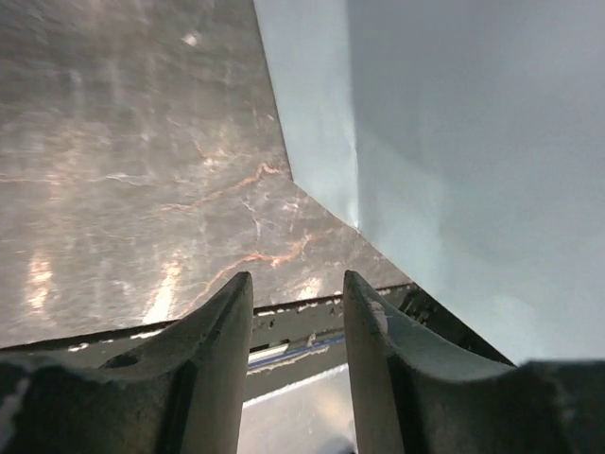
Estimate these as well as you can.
The distance from the camera to the spot at pixel (161, 284) is 23.1cm.
Judging by eye, the spot at pixel (142, 299) is 22.9cm from the camera.
The real-world distance between the spot at pixel (142, 299) and the spot at pixel (569, 346) is approximately 20.2cm.
distance from the spot at pixel (136, 89) to the spot at pixel (152, 302) is roughly 12.5cm
